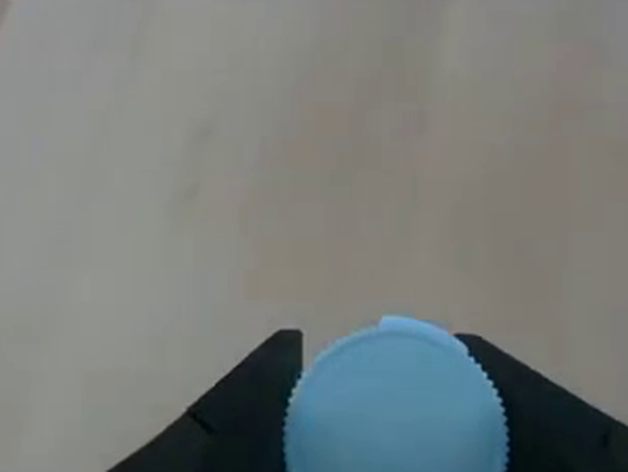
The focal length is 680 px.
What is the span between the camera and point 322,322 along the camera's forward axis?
0.196 m

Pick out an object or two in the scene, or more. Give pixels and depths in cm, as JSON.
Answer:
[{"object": "round white cap", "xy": [395, 437], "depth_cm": 7.8}]

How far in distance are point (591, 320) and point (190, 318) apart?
11.7 cm

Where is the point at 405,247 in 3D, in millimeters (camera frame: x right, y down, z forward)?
(27, 4, 202)

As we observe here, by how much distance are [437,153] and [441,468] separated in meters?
0.145

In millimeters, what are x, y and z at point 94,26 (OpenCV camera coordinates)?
(-71, -68, 219)

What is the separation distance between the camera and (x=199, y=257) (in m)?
0.200

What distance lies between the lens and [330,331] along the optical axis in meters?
0.195

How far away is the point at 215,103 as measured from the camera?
0.213 m

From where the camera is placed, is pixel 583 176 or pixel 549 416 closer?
pixel 549 416

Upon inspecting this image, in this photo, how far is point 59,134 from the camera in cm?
20.9

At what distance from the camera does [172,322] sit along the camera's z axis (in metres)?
0.195

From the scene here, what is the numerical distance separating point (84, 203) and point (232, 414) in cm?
14.6

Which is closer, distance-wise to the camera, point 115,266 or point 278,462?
point 278,462

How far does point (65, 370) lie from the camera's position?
191 millimetres

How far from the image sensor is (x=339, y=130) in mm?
212

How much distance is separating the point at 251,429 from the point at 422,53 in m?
0.173
